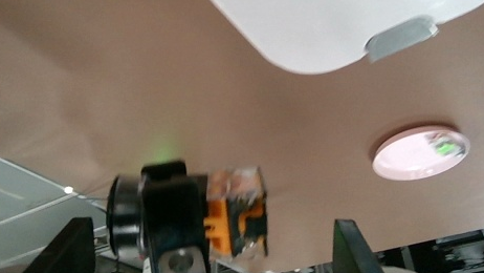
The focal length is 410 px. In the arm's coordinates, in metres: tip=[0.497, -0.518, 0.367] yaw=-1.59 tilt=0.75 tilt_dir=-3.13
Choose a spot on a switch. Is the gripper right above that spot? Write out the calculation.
Switch: pixel (238, 212)
Spot straight below the gripper: (213, 241)
Error right in the image ≈ 0.010 m
Error up in the image ≈ 0.027 m
Image right, in the arm's axes = (cos(yaw), sin(yaw)) = (cos(-1.59), sin(-1.59)) = (-0.019, -1.000)
Image up, in the arm's axes = (-sin(yaw), cos(yaw)) = (1.000, -0.019)
Move = error right · image right + error up · image up = 0.010 · (-0.019, -1.000) + 0.027 · (1.000, -0.019) = (0.027, -0.011) m
Goal = tip + move = (0.497, -0.518) + (0.027, -0.011) = (0.524, -0.529) m
Length of the move = √(0.027² + (-0.011)²) = 0.029 m
Lined up (within 0.02 m)? 0.029 ≥ 0.02, so no
